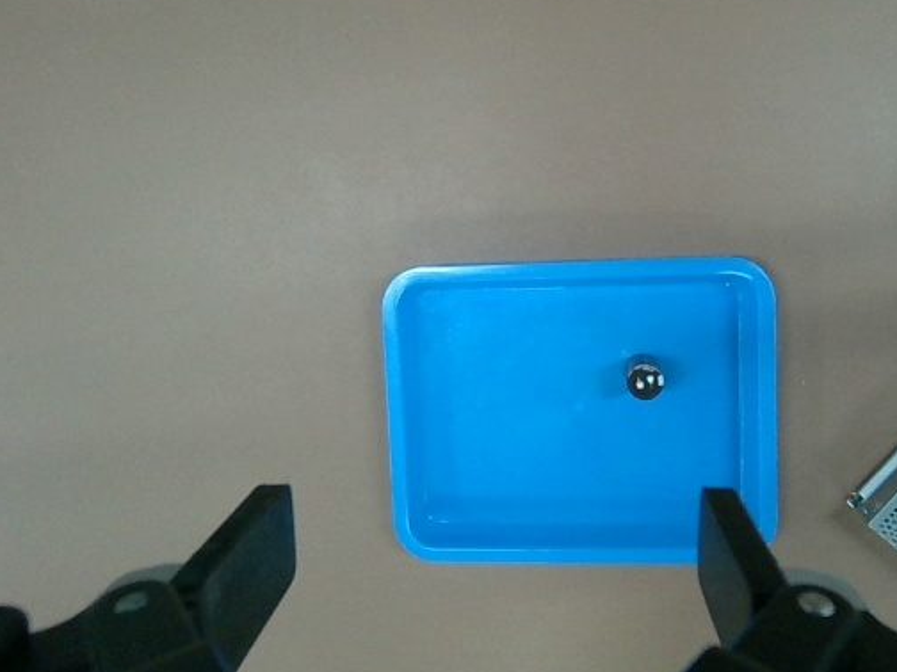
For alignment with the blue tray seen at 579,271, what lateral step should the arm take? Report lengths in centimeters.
Right 4.4 cm.

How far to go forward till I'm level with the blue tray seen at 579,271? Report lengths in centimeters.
Roughly 43.4 cm.

